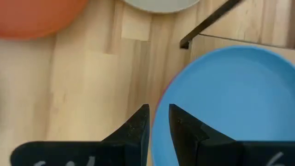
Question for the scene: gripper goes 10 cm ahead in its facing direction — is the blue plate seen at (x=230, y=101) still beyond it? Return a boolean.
false
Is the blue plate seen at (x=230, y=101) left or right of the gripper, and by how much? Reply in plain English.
Relative to the jaws, the side-to-side position of the blue plate seen at (x=230, y=101) is 9.7 cm right.
